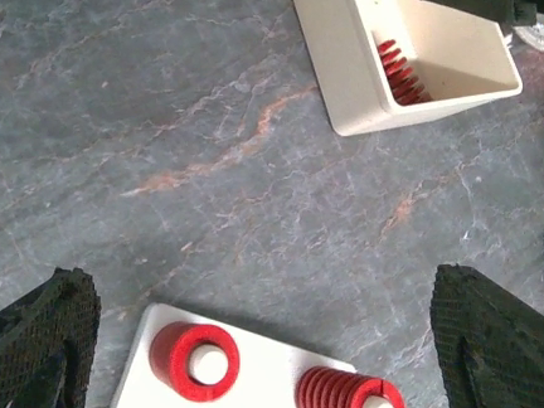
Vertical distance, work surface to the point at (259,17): 0 mm.
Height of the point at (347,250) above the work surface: 0 mm.
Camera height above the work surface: 278 mm.
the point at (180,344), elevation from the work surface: 68 mm.
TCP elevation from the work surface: 184 mm.
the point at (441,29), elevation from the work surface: 38 mm.
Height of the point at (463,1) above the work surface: 117 mm.
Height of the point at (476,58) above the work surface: 56 mm.
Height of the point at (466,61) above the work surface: 49 mm.
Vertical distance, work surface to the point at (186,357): 67 mm.
